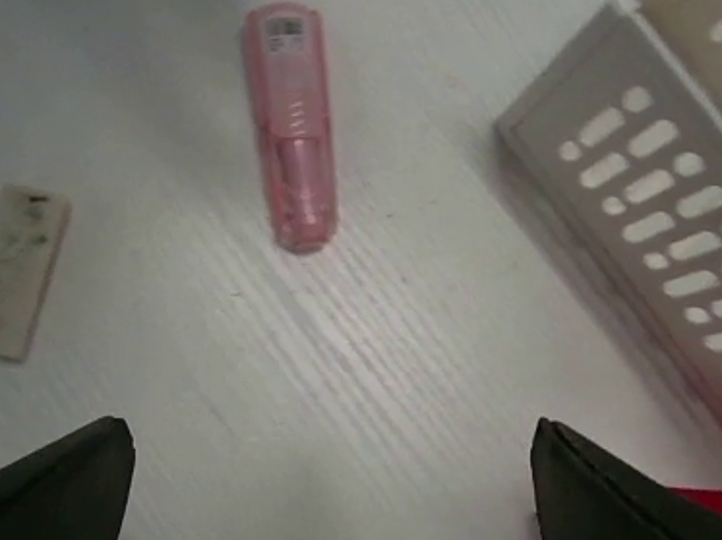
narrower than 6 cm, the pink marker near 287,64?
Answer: Yes.
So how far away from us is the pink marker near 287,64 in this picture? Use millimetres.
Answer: 259
